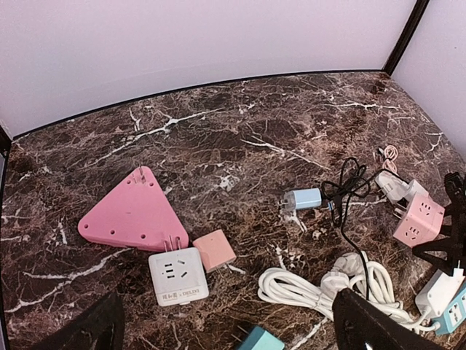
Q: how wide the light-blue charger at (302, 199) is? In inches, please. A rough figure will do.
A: Somewhere near 1 in.
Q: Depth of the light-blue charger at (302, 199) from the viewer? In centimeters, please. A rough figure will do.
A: About 34 cm.
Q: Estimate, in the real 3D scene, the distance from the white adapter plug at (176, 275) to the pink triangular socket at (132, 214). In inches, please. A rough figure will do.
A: Looks like 4 in.
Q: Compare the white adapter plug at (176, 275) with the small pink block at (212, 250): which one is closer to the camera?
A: It looks like the white adapter plug is nearer.
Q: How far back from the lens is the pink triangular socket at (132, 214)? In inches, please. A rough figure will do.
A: It's roughly 12 in from the lens.
